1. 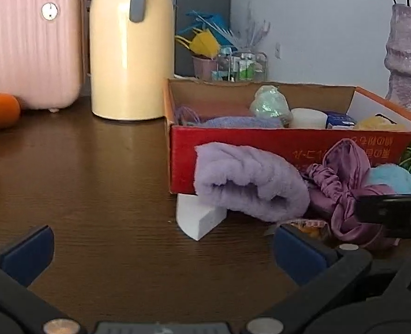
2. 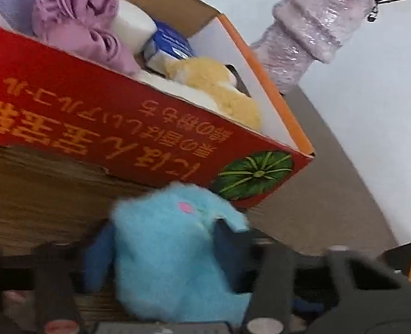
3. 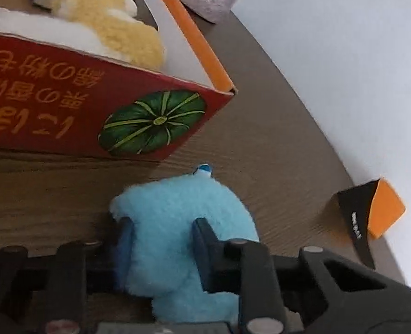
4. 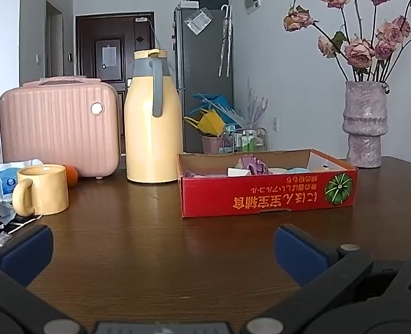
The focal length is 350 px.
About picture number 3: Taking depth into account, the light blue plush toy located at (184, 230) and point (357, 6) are 0.576 m apart.
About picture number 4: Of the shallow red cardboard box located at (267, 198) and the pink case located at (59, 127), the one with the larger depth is the pink case.
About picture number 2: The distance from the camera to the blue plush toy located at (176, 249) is 0.138 m.
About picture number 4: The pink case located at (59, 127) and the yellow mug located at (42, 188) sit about 0.255 m from each other.
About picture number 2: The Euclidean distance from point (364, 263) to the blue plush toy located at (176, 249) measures 0.076 m.
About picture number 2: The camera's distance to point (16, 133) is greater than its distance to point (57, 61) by 0.025 m.
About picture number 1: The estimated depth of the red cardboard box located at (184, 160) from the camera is 0.318 m.
